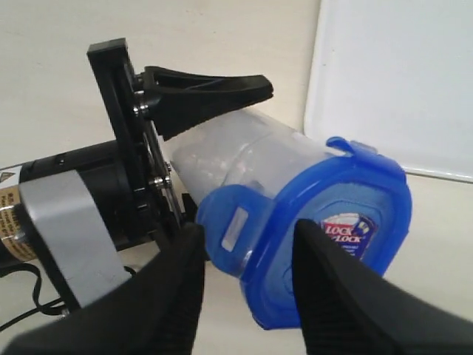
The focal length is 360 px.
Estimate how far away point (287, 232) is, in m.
0.139
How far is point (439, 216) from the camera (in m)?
0.317
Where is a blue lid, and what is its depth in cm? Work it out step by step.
Pixel: (245, 222)
Endpoints: (231, 274), (400, 167)
Size in the image = √((400 − 231)² + (274 − 167)²) = 200 px
Actual size ≈ 8.1 cm
Distance = focal length × actual size / size in the image = 360 × 8.1 / 200 = 14.6 cm
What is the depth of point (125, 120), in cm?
17.6
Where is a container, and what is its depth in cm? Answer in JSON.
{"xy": [256, 177], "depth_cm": 15.7}
